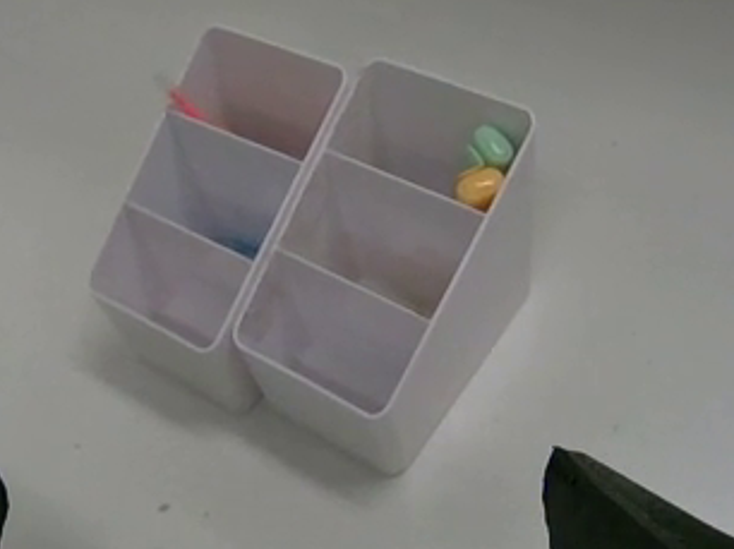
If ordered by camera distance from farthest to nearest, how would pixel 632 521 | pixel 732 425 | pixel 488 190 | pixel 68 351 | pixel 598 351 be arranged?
1. pixel 68 351
2. pixel 598 351
3. pixel 732 425
4. pixel 488 190
5. pixel 632 521

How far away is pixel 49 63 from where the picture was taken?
73.3 cm

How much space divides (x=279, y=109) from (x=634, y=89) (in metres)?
0.238

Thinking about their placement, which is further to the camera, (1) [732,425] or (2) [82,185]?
(2) [82,185]

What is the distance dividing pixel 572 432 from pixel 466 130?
162 mm

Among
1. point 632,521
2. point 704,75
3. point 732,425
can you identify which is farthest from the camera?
point 704,75

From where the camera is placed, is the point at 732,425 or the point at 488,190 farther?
the point at 732,425

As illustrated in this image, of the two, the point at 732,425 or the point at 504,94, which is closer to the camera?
the point at 732,425

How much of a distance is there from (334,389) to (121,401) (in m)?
0.127

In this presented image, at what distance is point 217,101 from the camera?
0.541 metres

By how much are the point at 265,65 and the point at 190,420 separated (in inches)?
7.82

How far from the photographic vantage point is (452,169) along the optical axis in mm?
499

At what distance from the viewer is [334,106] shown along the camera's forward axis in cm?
47.3

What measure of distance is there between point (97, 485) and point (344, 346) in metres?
0.158

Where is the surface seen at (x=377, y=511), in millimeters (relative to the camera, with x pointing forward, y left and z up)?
(479, -5, -122)

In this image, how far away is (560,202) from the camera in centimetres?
57.9

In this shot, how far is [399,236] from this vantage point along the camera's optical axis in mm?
492

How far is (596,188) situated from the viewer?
0.581 meters

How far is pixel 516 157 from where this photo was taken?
0.439 meters

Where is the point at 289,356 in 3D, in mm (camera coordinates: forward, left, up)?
(521, 43, -45)

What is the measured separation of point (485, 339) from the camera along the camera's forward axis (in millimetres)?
504

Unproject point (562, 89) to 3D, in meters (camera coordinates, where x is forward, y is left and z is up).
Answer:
(0.633, -0.125, 0.118)

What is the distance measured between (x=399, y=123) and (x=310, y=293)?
0.099m
